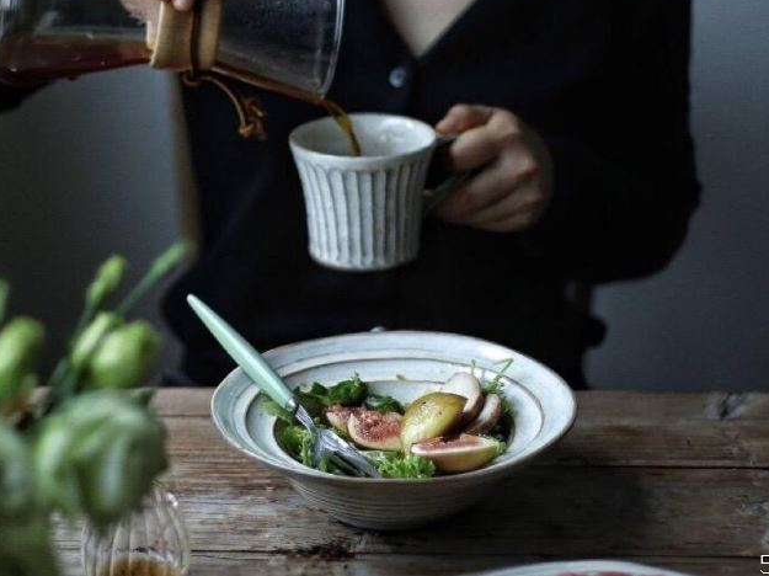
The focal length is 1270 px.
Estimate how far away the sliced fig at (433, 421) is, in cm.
76.0
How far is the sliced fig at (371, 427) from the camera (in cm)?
77.6
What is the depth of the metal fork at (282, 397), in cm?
77.8
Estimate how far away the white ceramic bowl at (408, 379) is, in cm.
78.9
